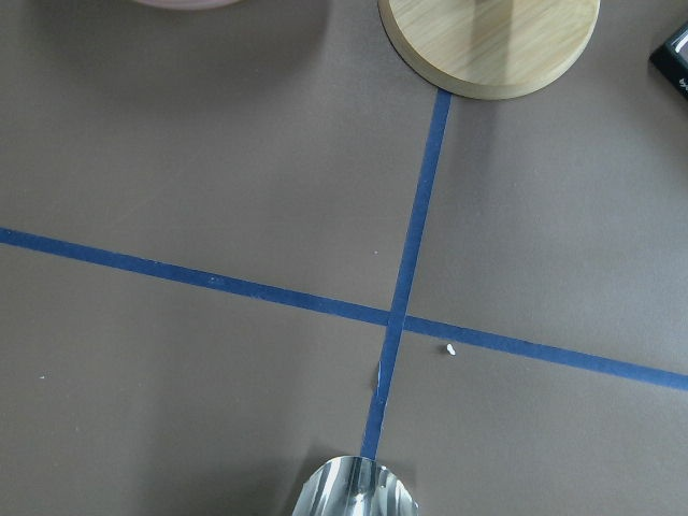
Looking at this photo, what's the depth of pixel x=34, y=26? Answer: Approximately 33.2 centimetres
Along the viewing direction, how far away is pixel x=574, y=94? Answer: Approximately 33.7 centimetres
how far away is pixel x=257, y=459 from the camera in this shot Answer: Approximately 31.4 centimetres
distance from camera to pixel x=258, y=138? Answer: Approximately 33.0 centimetres
